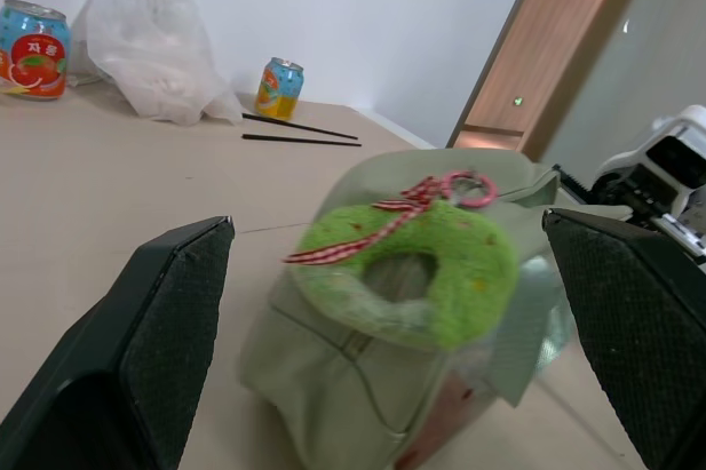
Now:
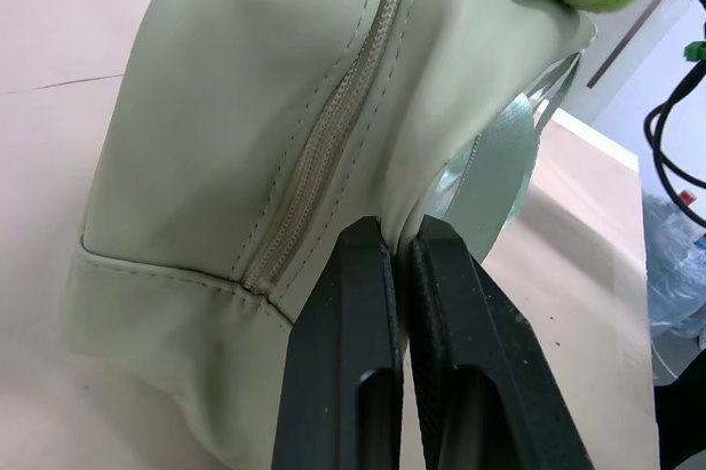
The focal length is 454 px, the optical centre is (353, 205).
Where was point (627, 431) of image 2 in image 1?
out of view
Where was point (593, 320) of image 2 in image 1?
hidden
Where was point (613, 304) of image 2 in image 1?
hidden
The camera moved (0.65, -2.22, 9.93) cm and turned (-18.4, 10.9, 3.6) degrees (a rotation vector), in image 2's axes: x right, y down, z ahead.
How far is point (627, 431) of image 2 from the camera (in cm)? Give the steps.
In image 1: out of view, so can't triangulate
Depth by eye ≈ 23.5 cm
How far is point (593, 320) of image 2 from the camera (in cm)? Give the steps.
In image 1: hidden, so can't triangulate
Depth by eye ≈ 30.1 cm
